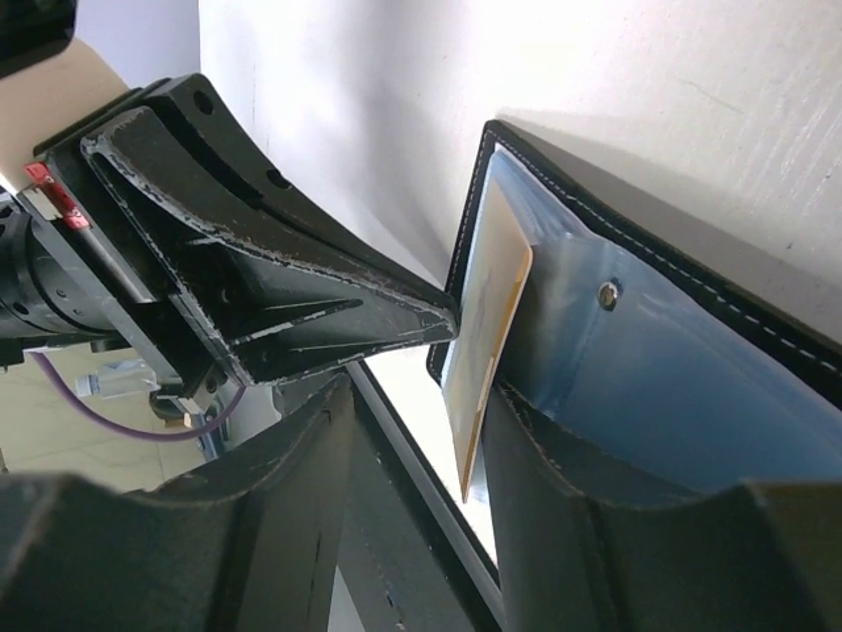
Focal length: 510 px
Horizontally, the tan credit card @ x=501, y=250 is offset from the gripper to the right.
